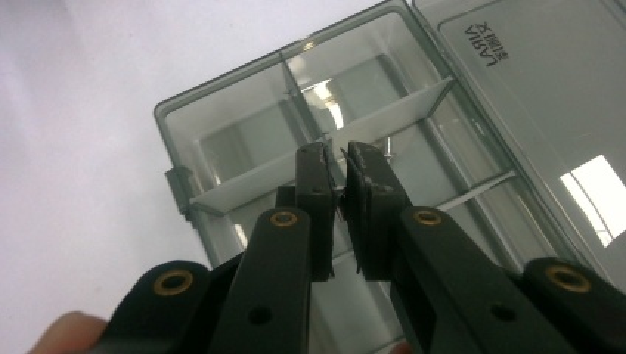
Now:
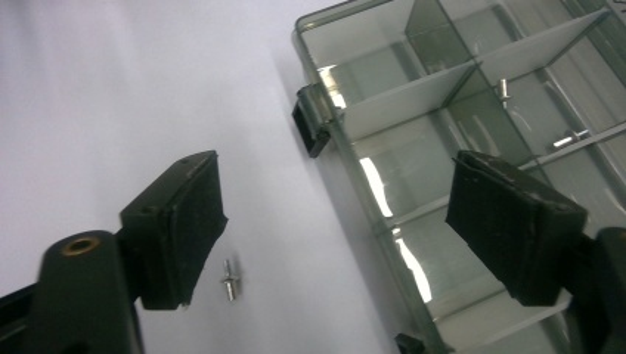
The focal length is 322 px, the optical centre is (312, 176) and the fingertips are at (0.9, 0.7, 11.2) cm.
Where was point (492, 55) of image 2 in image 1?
[347, 128]
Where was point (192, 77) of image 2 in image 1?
[88, 147]
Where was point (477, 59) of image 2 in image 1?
[327, 136]
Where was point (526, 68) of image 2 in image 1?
[409, 119]
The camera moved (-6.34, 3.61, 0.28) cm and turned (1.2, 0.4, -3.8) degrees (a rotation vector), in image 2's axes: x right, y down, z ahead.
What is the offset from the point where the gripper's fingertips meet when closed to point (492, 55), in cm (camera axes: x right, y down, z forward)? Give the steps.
Same point in image 1: (347, 128)
Lens distortion: small
With the camera's turn undone = (347, 128) rotated by (-1.2, -0.4, 3.8) degrees = (348, 137)
Parallax in x = 348 − 492 = -144 px
Pixels from centre = 348 − 312 = 36 px
Depth = (focal length × move right − pixels from centre × move ahead) ÷ parallax = (322 × (-6.34) − 36 × 0.28) ÷ (-144) = (-2041.48 − 10.08) ÷ (-144) = -2051.56 ÷ (-144) = 14.2 cm
Right of the camera = (x − centre x) × depth ÷ focal length = (492 − 312) × 14.2 ÷ 322 = 7.9 cm
Down from the camera = (y − centre y) × depth ÷ focal length = (55 − 176) × 14.2 ÷ 322 = -5.3 cm
From the fingertips = (right, down, depth) − fingertips = (7.9, -5.3, 14.2) − (0.9, 0.7, 11.2) = (7.0, -6.0, 3.0) cm
Would the fingertips close on that exact spot? no
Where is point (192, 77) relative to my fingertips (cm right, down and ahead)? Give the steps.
Same point in image 1: (88, 147)
Lens distortion: small
With the camera's turn undone = (88, 147) rotated by (-1.2, -0.4, 3.8) degrees = (87, 139)
Parallax in x = 87 − 192 = -105 px
Pixels from centre = 87 − 312 = -225 px
Depth = (focal length × move right − pixels from centre × move ahead) ÷ parallax = (322 × (-6.34) − (-225) × 0.28) ÷ (-105) = (-2041.48 − (-63)) ÷ (-105) = -1978.48 ÷ (-105) = 18.8 cm
Right of the camera = (x − centre x) × depth ÷ focal length = (192 − 312) × 18.8 ÷ 322 = -7.0 cm
Down from the camera = (y − centre y) × depth ÷ focal length = (77 − 176) × 18.8 ÷ 322 = -5.8 cm
From the fingertips = (right, down, depth) − fingertips = (-7.0, -5.8, 18.8) − (0.9, 0.7, 11.2) = (-7.9, -6.5, 7.6) cm
Would the fingertips close on that exact spot? no
